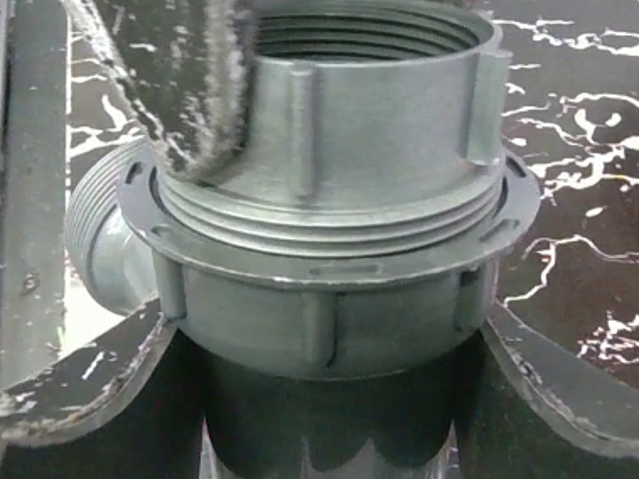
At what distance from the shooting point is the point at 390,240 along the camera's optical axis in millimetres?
90

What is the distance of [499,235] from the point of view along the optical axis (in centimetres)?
9.6

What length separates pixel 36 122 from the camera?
36.5 centimetres

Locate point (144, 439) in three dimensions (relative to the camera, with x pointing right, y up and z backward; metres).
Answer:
(-0.024, -0.027, -0.093)

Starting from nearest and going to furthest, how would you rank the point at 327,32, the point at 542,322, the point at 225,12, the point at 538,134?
the point at 225,12 < the point at 327,32 < the point at 542,322 < the point at 538,134

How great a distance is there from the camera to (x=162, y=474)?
0.103m

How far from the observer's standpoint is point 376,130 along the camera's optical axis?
0.084 meters

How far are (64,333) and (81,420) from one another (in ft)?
0.876

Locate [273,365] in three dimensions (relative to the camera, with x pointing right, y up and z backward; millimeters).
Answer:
(-7, -18, -99)

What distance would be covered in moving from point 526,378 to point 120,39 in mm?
70

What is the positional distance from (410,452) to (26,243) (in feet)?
0.915

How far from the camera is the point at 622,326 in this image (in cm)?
35.1

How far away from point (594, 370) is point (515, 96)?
336mm

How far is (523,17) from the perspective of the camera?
1.396ft

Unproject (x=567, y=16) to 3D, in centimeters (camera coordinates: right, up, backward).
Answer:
(16.7, 15.1, -43.0)

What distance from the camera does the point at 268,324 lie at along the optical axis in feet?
0.313

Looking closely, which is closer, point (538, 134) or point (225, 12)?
point (225, 12)

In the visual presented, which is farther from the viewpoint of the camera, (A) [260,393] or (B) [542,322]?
(B) [542,322]

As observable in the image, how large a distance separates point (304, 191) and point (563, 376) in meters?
0.042

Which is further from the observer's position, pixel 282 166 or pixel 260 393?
pixel 260 393

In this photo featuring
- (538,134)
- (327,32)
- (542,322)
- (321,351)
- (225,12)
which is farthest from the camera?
(538,134)

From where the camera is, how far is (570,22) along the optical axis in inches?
16.85
